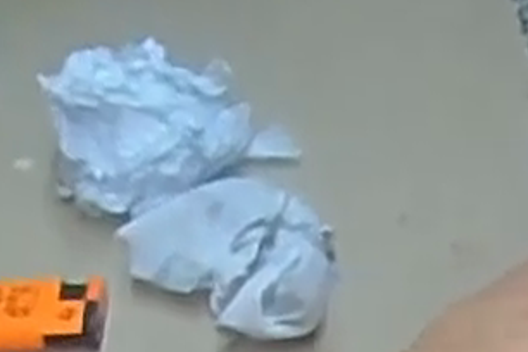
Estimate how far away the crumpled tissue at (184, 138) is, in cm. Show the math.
Opposite edges: (69, 199), (275, 126)
Actual size ~ 7.4 cm
Apparent size = sqrt((275 - 69)**2 + (199 - 126)**2) = 219 px
Focal length ~ 1330 px
Depth = focal length * actual size / apparent size = 1330 * 7.4 / 219 = 44.9 cm
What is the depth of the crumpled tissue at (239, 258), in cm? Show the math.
Opposite edges: (127, 255), (335, 255)
Actual size ~ 6.4 cm
Apparent size = 335 - 127 = 208 px
Depth = focal length * actual size / apparent size = 1330 * 6.4 / 208 = 40.9 cm
